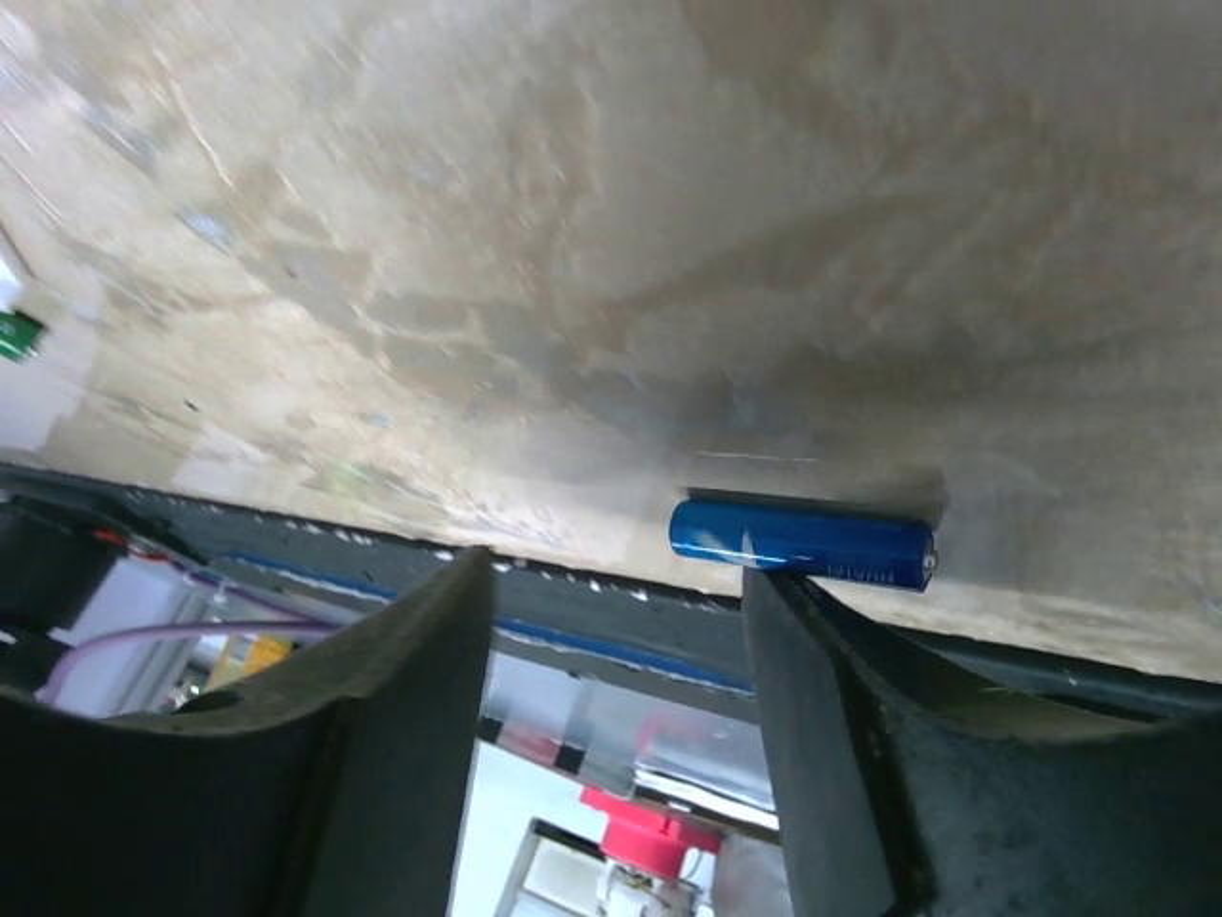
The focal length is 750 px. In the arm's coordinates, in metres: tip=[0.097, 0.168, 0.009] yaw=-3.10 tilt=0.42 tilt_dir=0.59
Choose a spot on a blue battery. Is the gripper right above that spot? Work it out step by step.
Blue battery: pixel (860, 549)
Where the gripper would land: (636, 517)
Error right in the picture ≈ 0.038 m
Error up in the picture ≈ 0.032 m (measured parallel to the ground, though from here the point appears below the landing spot)
Picture right, in the arm's axes = (cos(yaw), sin(yaw)) = (cos(-3.10), sin(-3.10)) = (-0.999, -0.042)
Picture up, in the arm's axes = (-sin(yaw), cos(yaw)) = (0.042, -0.999)
Move = error right × picture right + error up × picture up = 0.038 × (-0.999, -0.042) + 0.032 × (0.042, -0.999) = (-0.037, -0.034) m
Target = tip + move = (0.097, 0.168) + (-0.037, -0.034) = (0.060, 0.134) m
Distance to move = √((-0.037)² + (-0.034)²) = 0.050 m
Lined up (within 0.02 m)? 0.050 ≥ 0.02, so no
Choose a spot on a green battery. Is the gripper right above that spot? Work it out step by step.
Green battery: pixel (20, 329)
Where the gripper would land: (636, 517)
Error right in the picture ≈ -0.151 m
Error up in the picture ≈ 0.003 m
Picture right, in the arm's axes = (cos(yaw), sin(yaw)) = (cos(-3.10), sin(-3.10)) = (-0.999, -0.042)
Picture up, in the arm's axes = (-sin(yaw), cos(yaw)) = (0.042, -0.999)
Move = error right × picture right + error up × picture up = -0.151 × (-0.999, -0.042) + 0.003 × (0.042, -0.999) = (0.151, 0.003) m
Target = tip + move = (0.097, 0.168) + (0.151, 0.003) = (0.248, 0.171) m
Distance to move = √(0.151² + 0.003²) = 0.151 m
Lined up (within 0.02 m)? 0.151 ≥ 0.02, so no
